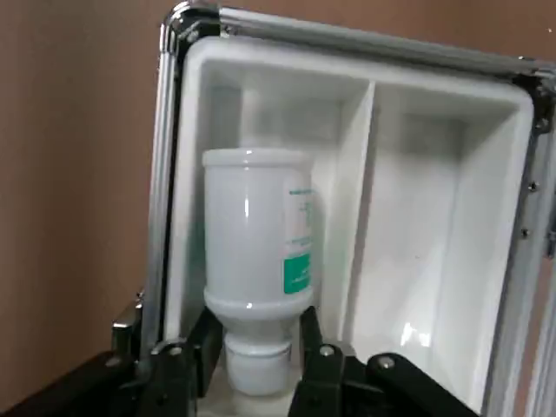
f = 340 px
Can u tell how long the white bottle at pixel <257, 188> is
=> About 3.7 inches.
What's the camera depth reading for the white bottle at pixel <257, 188>?
=> About 4.5 inches.
width of the white bottle at pixel <257, 188>?
=> About 1.5 inches.
